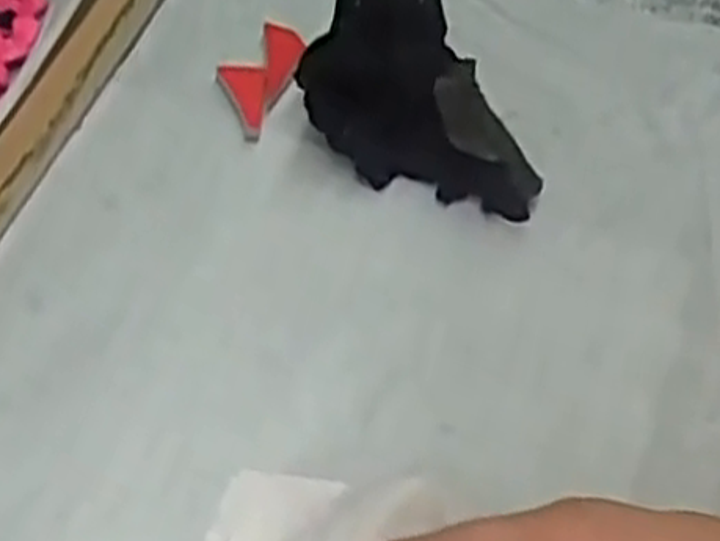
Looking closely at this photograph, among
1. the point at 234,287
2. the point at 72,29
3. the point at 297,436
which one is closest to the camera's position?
the point at 297,436

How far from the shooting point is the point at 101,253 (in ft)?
1.159

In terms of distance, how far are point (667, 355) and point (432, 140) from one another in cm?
9.8

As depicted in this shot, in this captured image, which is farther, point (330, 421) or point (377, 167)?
point (377, 167)

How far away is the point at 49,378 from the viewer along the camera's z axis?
0.324 m

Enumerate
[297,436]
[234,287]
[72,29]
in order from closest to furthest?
[297,436], [234,287], [72,29]

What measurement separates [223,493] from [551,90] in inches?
7.28

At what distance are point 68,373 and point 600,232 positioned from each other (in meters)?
0.163

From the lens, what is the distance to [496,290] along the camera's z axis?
0.345 metres

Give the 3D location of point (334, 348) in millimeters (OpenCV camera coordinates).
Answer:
(-7, 22, 334)

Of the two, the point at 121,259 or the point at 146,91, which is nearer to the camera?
the point at 121,259

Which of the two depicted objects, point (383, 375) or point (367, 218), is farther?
point (367, 218)

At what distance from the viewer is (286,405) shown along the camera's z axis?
0.322m

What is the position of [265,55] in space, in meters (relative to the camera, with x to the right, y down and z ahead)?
(-0.032, -0.074, 0.408)

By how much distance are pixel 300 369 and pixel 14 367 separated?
7.7cm

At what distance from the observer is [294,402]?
32.2 cm

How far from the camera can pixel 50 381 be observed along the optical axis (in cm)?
32.4

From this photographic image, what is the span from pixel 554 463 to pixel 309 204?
11.6 centimetres

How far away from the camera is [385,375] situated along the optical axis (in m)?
0.325

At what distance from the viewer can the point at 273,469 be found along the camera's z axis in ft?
1.003

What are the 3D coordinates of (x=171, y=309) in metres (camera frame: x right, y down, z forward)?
(-0.054, 0.011, 0.344)

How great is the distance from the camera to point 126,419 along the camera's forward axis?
31.6cm
